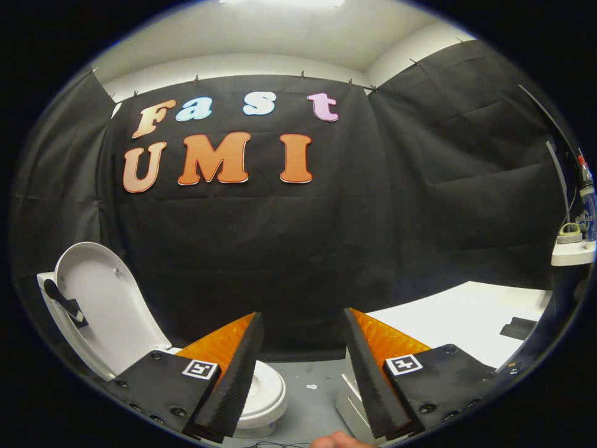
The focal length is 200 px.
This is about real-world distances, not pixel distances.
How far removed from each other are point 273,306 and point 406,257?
0.825 meters

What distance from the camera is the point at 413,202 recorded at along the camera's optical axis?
1033 millimetres

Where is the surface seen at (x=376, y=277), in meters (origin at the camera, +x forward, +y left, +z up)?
(1.098, -0.459, -0.355)

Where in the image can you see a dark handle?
(63,302)

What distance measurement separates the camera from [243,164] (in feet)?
3.407

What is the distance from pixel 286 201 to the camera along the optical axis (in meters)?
1.067

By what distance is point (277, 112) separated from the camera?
1096 mm

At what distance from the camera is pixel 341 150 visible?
1.135m

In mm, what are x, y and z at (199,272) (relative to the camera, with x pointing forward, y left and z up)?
(973, 530, -294)

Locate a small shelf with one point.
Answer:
[570,254]

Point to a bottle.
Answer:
(587, 211)

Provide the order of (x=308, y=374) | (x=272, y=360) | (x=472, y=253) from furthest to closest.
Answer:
(x=272, y=360) > (x=308, y=374) > (x=472, y=253)

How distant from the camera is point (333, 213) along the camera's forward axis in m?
1.101

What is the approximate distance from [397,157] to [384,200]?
341 mm

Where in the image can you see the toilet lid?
(101, 311)

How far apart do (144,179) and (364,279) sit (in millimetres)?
1483

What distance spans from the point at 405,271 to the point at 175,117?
6.080 feet

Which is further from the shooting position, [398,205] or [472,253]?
[398,205]

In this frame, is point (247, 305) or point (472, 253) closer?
point (472, 253)

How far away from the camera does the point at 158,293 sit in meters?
0.939

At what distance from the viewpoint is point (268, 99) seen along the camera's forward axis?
3.599 feet
